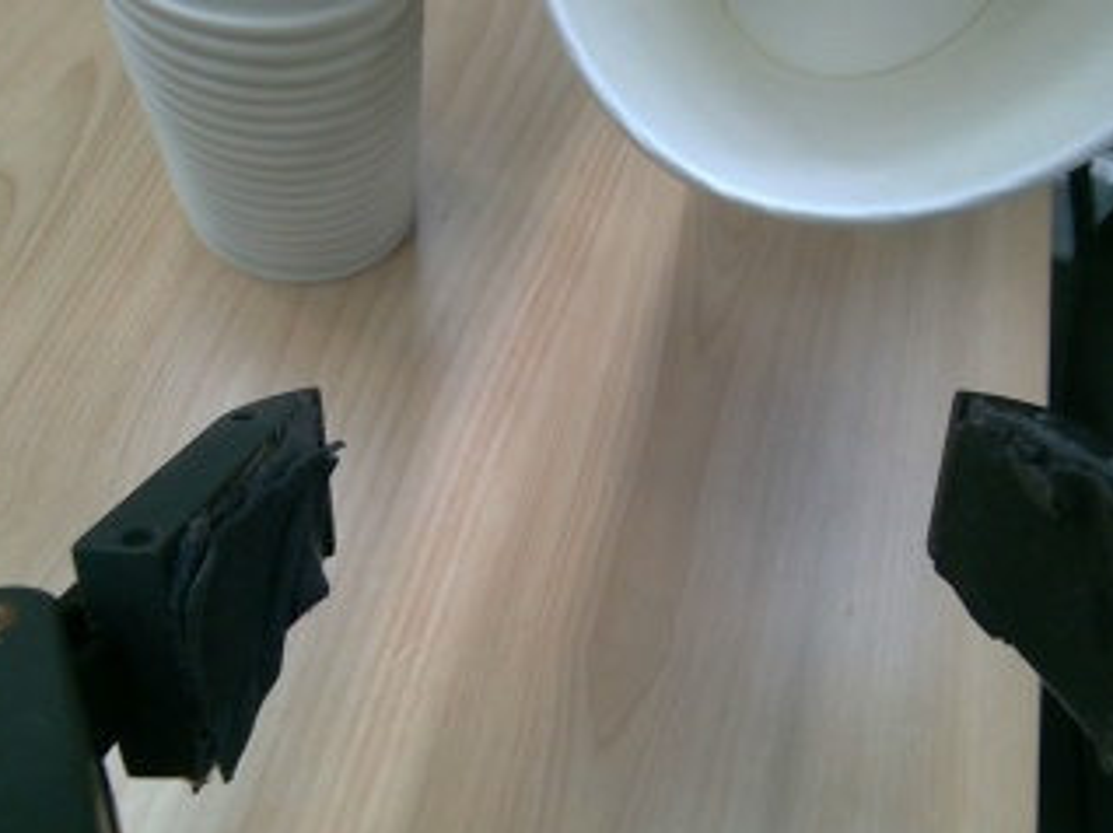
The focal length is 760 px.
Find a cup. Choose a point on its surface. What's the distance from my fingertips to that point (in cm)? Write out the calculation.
Where the fingertips would meet: at (624, 433), depth ~ 11.2 cm
Cup: at (274, 78), depth ~ 16.3 cm
Forward = object depth - fingertip depth = 16.3 - 11.2 = 5.1 cm
Right of the fingertips ~ -7.1 cm
Down from the fingertips ~ -7.6 cm
Distance = sqrt(forward**2 + right**2 + down**2) = sqrt(5.1**2 + (-7.1)**2 + (-7.6)**2) = 11.6 cm
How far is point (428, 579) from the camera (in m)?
0.207
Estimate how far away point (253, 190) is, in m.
0.196
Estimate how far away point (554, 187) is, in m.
0.265
